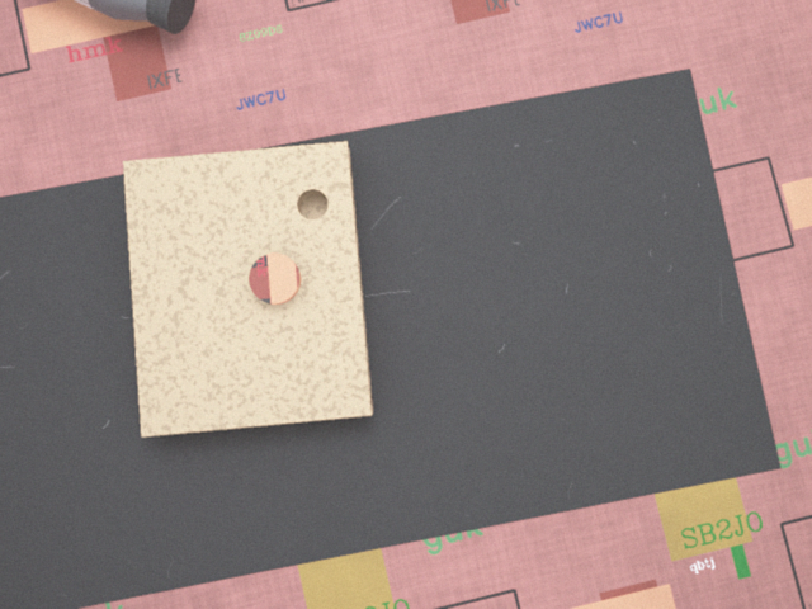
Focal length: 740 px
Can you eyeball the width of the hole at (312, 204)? 0.7 inches.
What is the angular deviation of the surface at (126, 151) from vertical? 90°.
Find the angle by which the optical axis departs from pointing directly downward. 4°.
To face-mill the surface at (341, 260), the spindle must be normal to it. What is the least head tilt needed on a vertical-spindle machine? 0°.
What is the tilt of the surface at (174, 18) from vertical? 0°.
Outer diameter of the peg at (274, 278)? 1.1 inches.
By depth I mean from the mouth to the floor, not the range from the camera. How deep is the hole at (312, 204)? 0.6 inches.
